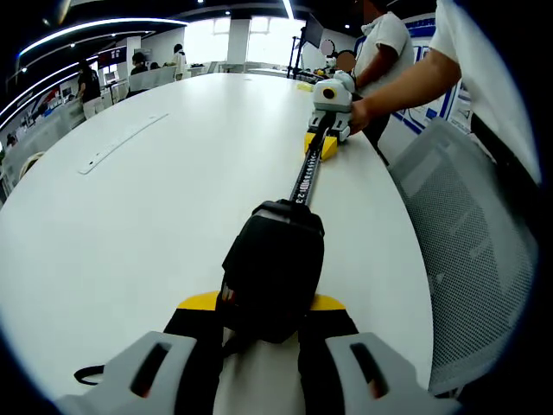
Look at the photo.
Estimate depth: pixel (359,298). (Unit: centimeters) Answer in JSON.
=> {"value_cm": 14.2}
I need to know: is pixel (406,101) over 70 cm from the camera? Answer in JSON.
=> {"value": false}
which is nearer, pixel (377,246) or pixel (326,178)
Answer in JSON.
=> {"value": "pixel (377,246)"}
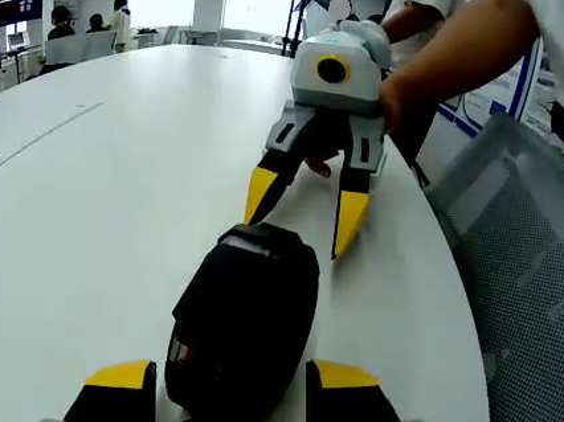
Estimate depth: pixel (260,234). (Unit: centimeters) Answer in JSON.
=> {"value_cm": 10.1}
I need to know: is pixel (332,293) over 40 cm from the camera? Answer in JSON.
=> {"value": false}
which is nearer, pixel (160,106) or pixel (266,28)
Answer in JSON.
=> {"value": "pixel (160,106)"}
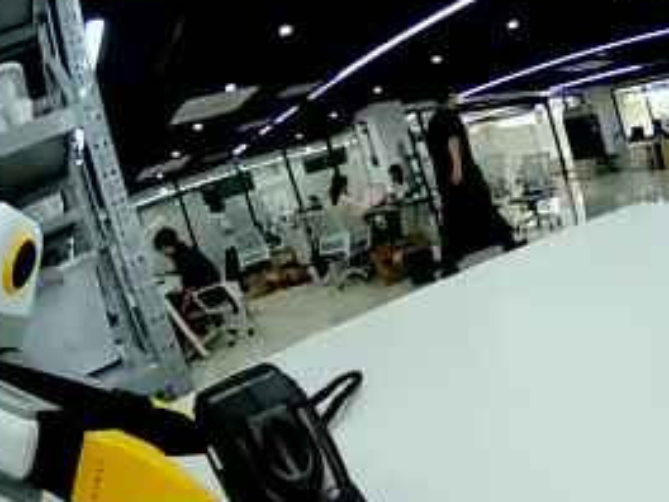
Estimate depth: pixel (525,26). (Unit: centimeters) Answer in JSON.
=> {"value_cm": 540.9}
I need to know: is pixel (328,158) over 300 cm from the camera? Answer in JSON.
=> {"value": true}
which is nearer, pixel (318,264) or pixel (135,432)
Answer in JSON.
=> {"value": "pixel (135,432)"}
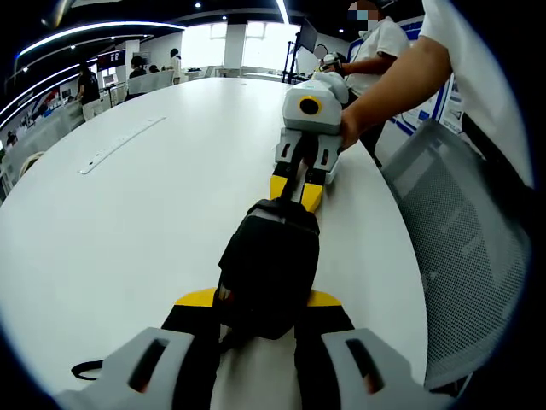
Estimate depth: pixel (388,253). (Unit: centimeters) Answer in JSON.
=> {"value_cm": 18.4}
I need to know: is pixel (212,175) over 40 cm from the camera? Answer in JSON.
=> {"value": false}
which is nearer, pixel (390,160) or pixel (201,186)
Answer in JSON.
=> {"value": "pixel (201,186)"}
